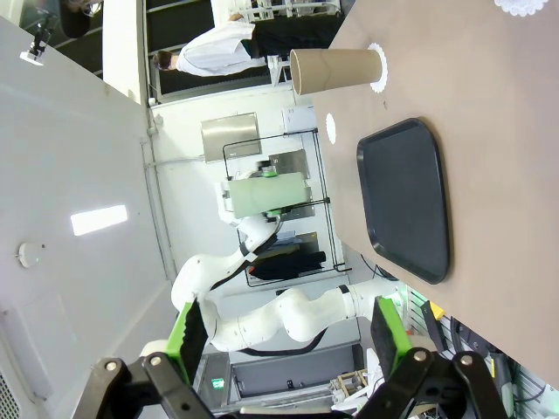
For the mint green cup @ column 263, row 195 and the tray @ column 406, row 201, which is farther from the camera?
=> The mint green cup.
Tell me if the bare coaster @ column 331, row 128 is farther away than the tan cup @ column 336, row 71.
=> Yes.
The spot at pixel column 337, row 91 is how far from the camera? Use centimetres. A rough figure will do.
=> 80 centimetres.
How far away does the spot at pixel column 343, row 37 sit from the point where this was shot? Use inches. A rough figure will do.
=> 26 inches.
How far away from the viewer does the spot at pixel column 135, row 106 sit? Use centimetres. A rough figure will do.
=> 374 centimetres.
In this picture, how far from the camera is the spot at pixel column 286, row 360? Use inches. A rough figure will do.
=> 179 inches.
